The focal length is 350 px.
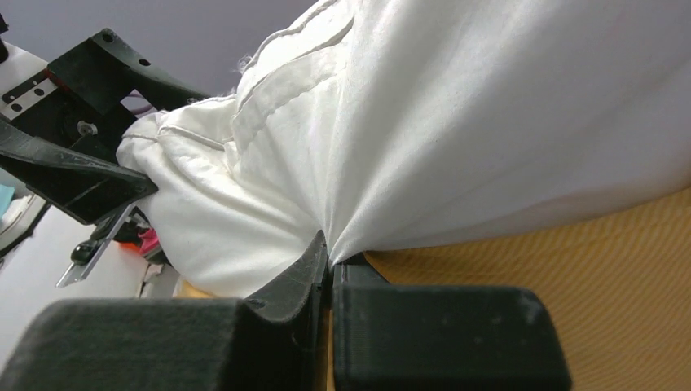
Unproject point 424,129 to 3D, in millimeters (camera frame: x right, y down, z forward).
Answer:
(24, -21, 116)

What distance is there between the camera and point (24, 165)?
0.240 metres

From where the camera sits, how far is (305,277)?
0.300 feet

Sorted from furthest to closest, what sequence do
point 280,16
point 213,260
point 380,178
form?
point 280,16 > point 213,260 > point 380,178

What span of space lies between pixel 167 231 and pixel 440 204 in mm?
193

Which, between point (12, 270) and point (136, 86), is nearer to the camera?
point (136, 86)

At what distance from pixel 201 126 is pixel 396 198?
0.193 m

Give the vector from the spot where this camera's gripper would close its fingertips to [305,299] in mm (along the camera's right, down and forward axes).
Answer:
(-4, 4, -74)

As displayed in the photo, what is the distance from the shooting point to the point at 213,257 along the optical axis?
212 mm

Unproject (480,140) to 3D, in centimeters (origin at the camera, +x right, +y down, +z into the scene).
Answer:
(4.1, -1.7, 11.4)

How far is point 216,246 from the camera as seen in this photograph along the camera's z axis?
0.211m

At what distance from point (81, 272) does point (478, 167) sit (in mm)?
1004

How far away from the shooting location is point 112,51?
0.297m

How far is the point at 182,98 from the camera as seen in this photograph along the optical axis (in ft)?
1.003

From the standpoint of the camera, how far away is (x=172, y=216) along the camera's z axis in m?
0.232

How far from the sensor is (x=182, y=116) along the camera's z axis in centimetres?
25.8

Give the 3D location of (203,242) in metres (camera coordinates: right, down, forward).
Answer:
(-0.091, 0.030, 0.217)

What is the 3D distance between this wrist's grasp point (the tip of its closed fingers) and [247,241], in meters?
0.073

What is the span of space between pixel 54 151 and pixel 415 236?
0.844 feet

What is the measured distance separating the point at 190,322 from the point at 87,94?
0.342m

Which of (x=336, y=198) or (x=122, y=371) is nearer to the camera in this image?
(x=122, y=371)

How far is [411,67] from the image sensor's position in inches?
4.68

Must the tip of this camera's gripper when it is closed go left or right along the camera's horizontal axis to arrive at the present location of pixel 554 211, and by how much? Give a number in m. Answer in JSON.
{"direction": "right", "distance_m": 0.075}

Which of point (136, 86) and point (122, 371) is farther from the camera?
point (136, 86)

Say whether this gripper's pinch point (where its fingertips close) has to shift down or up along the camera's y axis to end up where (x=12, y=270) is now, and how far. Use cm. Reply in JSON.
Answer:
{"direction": "down", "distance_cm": 43.4}

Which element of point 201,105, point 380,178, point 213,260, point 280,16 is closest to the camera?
point 380,178

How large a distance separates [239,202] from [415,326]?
0.183 metres
